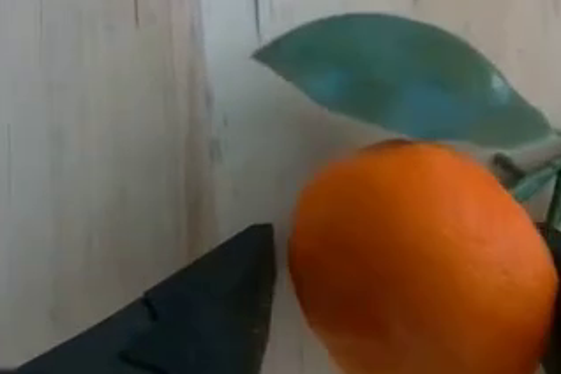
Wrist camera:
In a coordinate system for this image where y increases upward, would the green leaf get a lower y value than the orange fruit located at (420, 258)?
No
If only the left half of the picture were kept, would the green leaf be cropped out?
Yes
